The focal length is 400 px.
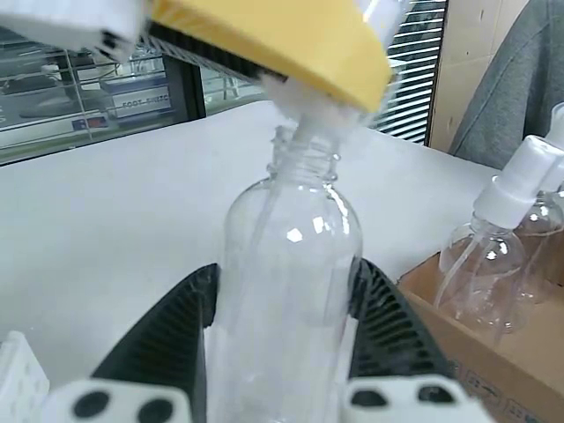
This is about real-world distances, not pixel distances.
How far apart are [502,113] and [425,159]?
4.29 inches

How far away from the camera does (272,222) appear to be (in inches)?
4.45

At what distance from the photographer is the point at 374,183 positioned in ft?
1.629

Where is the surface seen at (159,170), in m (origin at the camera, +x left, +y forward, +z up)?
(0.166, 0.503, 0.052)

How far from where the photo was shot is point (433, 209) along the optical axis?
44.0 centimetres

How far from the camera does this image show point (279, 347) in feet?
0.419

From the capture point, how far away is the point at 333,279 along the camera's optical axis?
121 mm

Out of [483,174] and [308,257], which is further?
[483,174]

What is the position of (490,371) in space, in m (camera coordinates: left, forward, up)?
(-0.104, 0.207, -0.083)

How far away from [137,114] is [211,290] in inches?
28.12

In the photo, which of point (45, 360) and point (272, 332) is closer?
point (272, 332)

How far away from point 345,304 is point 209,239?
0.269 m

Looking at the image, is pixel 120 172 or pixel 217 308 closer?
pixel 217 308

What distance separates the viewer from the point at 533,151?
0.183 meters

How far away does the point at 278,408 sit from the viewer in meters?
0.138

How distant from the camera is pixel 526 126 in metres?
0.508

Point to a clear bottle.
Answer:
(286, 239)

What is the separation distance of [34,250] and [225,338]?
1.067 feet
